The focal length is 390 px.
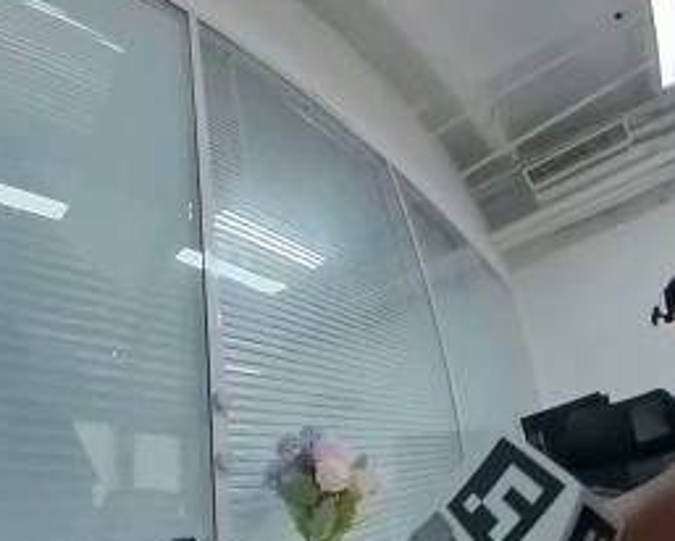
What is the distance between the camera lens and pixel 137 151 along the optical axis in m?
0.71

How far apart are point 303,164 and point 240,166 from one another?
0.34m

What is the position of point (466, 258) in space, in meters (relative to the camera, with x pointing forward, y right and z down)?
(2.637, 0.813, -0.083)

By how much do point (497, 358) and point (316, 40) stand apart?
2066 mm

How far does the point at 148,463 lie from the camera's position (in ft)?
1.50

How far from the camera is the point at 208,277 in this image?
71.3 cm

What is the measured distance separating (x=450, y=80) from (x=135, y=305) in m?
3.13

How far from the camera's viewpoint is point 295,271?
96.5 centimetres

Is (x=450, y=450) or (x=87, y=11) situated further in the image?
(x=450, y=450)

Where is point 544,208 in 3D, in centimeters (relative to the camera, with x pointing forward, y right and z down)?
(369.0, 187.2, -57.8)

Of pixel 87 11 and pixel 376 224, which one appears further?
pixel 376 224

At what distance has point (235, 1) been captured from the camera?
62.46 inches

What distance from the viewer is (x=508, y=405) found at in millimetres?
2237

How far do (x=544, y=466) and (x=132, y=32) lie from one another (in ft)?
3.92

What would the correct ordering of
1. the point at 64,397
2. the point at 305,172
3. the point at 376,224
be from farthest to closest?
the point at 376,224
the point at 305,172
the point at 64,397

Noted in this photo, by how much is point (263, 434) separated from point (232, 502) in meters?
0.14

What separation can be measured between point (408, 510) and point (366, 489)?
1.812 ft

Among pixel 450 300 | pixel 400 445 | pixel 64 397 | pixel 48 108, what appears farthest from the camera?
pixel 450 300

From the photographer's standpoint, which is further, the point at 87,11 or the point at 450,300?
the point at 450,300

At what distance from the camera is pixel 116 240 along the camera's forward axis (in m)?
0.58

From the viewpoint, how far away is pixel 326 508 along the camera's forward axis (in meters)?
0.50

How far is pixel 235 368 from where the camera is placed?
669mm

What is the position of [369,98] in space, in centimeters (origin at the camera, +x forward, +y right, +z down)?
(244.3, 22.0, -102.9)
